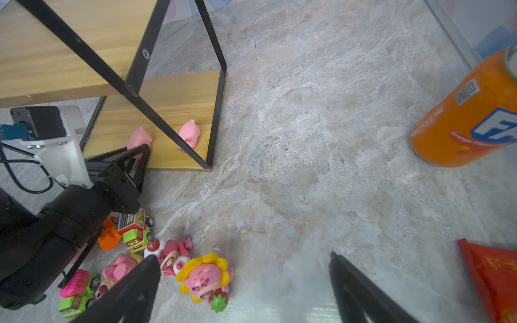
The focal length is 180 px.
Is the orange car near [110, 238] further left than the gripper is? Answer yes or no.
yes

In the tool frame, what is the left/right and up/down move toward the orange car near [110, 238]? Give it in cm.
19.0 cm left, 12.2 cm down

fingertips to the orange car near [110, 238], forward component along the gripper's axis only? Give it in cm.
approximately 12.6 cm

